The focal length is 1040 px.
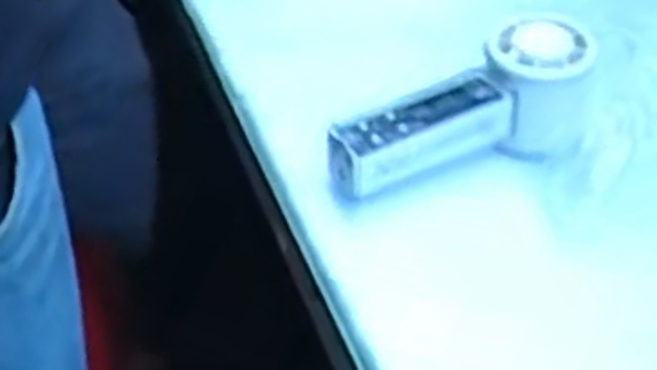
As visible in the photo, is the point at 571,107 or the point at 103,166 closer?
the point at 571,107

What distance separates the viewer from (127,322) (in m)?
1.020

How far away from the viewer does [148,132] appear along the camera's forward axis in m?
0.833

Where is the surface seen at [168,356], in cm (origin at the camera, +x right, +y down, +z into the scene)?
(-16.1, 17.3, 103.5)

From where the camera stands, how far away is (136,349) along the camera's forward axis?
104.3cm

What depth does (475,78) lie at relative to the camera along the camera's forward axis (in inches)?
21.20

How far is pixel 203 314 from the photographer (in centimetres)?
97.8

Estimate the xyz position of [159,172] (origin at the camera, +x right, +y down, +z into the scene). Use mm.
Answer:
(-141, -11, 861)

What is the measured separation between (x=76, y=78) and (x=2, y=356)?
306mm

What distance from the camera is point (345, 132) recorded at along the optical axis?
0.513 meters

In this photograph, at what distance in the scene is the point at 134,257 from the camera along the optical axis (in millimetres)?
949

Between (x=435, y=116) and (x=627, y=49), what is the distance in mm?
105

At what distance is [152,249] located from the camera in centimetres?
93.4

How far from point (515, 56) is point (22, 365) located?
0.294 m

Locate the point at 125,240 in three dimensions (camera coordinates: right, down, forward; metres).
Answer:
(-0.185, 0.051, 0.940)

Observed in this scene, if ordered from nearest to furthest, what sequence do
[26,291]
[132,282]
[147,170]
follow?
1. [26,291]
2. [147,170]
3. [132,282]

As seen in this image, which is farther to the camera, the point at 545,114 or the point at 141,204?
the point at 141,204

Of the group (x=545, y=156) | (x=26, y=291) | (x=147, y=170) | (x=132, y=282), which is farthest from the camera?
(x=132, y=282)

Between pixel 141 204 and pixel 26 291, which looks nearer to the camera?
pixel 26 291

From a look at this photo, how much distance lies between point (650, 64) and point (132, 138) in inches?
17.25

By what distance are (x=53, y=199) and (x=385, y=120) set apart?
178 mm

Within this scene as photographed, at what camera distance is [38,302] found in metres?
0.521

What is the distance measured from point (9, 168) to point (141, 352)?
0.584m
